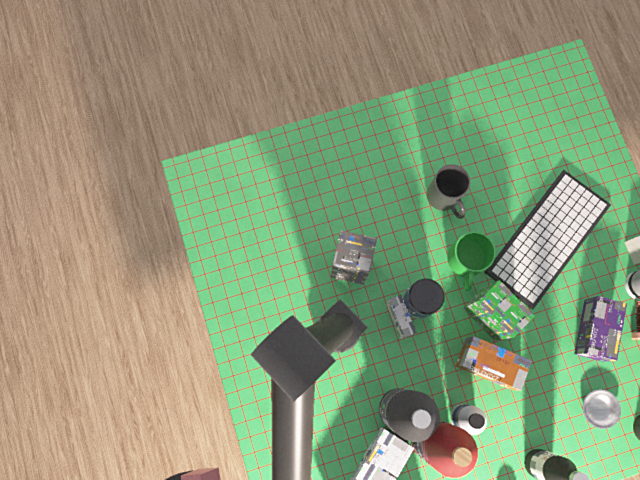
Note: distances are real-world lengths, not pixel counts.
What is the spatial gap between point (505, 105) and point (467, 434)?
776 mm

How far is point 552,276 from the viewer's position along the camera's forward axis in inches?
57.30

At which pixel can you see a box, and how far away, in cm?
(493, 363), 135.8 cm

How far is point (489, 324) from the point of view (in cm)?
137.4

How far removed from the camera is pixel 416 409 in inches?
44.60

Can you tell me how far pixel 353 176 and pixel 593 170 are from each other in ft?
1.799

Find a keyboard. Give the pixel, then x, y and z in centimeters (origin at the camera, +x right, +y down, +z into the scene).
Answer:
[548,239], at (50.6, -0.1, 147.2)

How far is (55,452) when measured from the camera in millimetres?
2063

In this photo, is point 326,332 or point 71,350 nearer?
point 326,332

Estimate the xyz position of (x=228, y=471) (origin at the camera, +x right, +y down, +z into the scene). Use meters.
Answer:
(-0.283, 0.715, 2.053)

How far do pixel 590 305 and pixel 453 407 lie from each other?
363 millimetres

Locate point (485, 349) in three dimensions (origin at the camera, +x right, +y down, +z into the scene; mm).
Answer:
(339, 224, 1363)

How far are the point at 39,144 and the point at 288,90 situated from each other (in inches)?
34.11

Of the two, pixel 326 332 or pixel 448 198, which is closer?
pixel 326 332

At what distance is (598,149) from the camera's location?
152.8cm

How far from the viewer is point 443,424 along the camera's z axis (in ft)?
4.025

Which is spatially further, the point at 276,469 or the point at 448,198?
the point at 448,198

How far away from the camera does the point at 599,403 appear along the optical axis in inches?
55.61

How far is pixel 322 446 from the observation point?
1397mm
